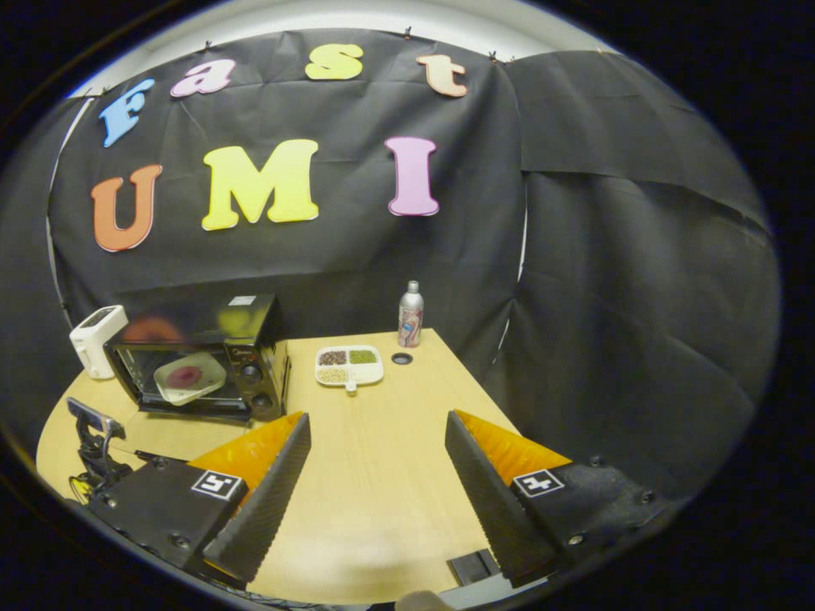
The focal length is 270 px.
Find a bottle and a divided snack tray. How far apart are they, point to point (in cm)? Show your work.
Bottle: at (410, 311), depth ≈ 67.7 cm
Divided snack tray: at (339, 372), depth ≈ 59.4 cm
Offset in the image plane ≈ 23.2 cm
Depth offset = 67.7 − 59.4 = 8.3 cm
Distance = √(offset in the image plane² + depth offset²) = √(23.2² + 8.3²) = 24.6 cm
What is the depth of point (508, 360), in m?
0.934
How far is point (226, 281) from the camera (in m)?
0.675
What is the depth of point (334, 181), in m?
0.649
